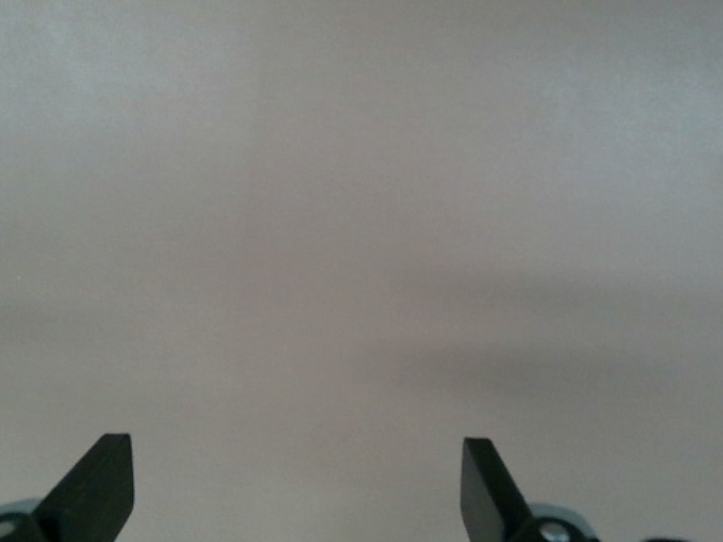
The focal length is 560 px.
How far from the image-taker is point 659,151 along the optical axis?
56.1 centimetres

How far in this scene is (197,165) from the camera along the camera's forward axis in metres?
0.538

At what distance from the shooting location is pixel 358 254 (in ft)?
1.860

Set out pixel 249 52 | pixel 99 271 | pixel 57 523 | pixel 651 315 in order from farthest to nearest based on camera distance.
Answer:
pixel 651 315 > pixel 99 271 > pixel 249 52 > pixel 57 523

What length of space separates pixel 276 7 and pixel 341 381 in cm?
37.7

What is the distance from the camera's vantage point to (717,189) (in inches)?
22.55

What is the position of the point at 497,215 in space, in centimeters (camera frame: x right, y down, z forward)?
(13.6, -5.6, 56.6)

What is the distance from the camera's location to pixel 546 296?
0.588m

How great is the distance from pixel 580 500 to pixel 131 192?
586 millimetres

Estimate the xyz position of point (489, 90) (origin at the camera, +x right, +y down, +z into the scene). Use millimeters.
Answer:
(123, -174, 538)

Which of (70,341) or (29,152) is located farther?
(70,341)

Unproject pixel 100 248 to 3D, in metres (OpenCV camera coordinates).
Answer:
(-0.261, -0.022, 0.550)

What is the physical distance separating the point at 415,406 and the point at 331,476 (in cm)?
12.1

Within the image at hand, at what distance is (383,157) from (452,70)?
10.6 cm

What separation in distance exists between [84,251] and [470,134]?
40.0 centimetres

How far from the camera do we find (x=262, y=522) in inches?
24.70

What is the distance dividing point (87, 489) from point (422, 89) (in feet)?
1.584

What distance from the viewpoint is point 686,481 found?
0.645m

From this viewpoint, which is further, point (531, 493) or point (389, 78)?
point (531, 493)

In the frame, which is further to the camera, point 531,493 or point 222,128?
point 531,493

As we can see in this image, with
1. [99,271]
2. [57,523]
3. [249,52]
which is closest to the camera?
[57,523]

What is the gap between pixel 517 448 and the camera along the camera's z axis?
0.625 m

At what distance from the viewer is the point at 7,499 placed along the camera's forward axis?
60.4cm
